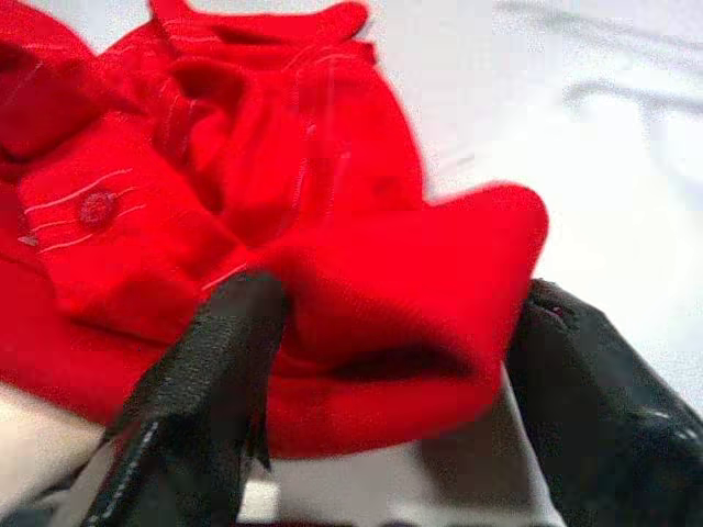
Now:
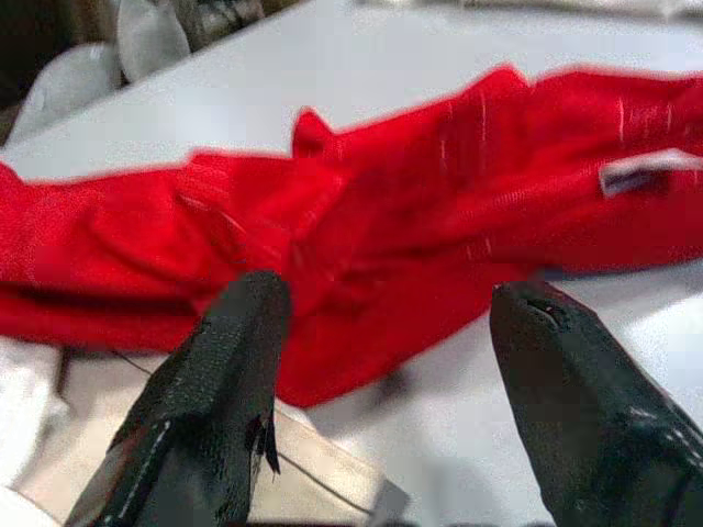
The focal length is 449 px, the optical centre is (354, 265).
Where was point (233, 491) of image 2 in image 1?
on the gripper
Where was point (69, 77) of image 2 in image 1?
out of view
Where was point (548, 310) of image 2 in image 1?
on the gripper
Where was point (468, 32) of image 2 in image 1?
out of view
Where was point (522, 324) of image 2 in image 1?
on the gripper
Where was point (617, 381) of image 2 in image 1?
on the gripper
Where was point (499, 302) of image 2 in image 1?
on the gripper
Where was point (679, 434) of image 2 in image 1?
on the gripper
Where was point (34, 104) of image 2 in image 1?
out of view
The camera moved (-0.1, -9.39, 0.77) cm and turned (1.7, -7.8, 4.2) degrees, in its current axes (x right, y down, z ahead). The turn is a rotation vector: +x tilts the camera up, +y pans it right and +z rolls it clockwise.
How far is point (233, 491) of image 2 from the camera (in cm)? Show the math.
Match in image 1: it moves with the camera, so can't triangulate
Estimated depth ≈ 6.7 cm
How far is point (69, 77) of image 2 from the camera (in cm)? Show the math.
Match in image 1: out of view, so can't triangulate
Estimated depth ≈ 95.6 cm
